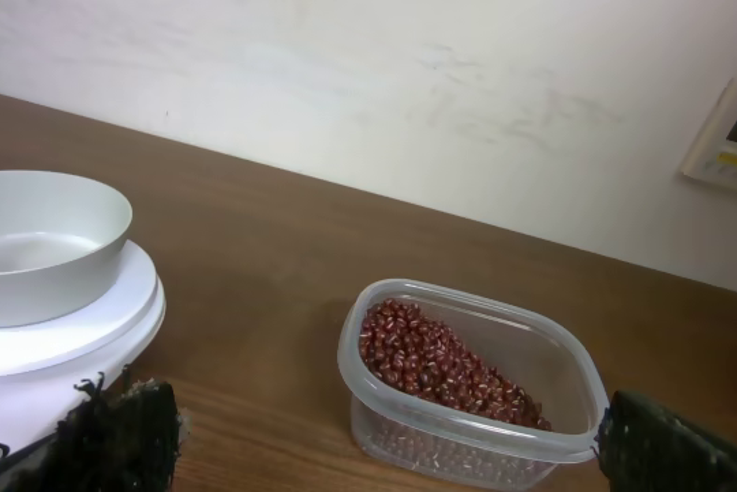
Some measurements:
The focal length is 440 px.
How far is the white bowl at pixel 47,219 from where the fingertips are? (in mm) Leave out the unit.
328

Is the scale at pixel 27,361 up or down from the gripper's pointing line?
down

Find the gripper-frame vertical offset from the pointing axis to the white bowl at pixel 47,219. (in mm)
down: 40

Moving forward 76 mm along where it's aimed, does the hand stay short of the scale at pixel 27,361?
yes

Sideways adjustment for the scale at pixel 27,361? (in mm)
left: 198

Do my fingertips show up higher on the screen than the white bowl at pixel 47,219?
no

